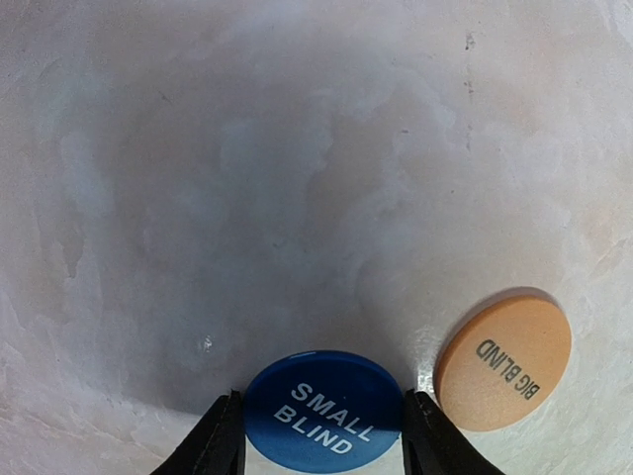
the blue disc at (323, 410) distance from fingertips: 0.004 metres
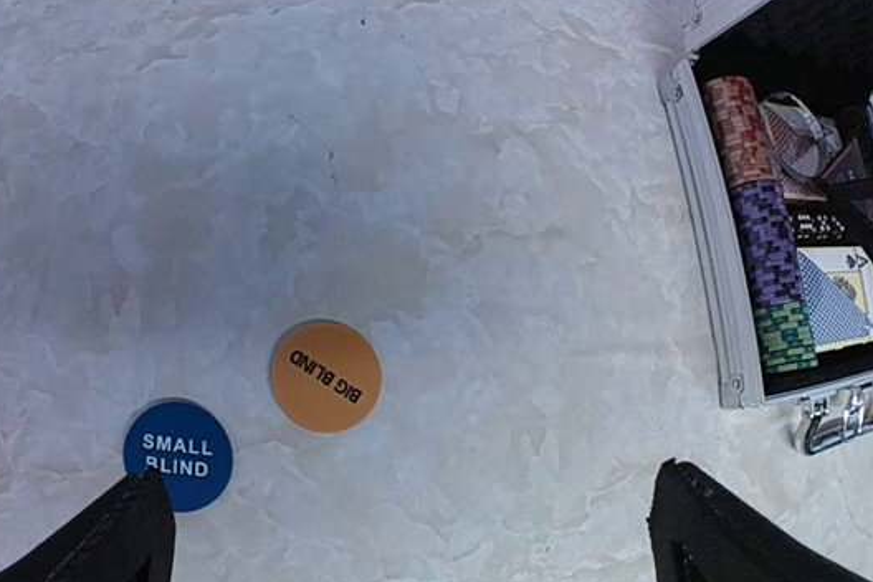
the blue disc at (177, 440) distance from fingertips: 0.169 metres
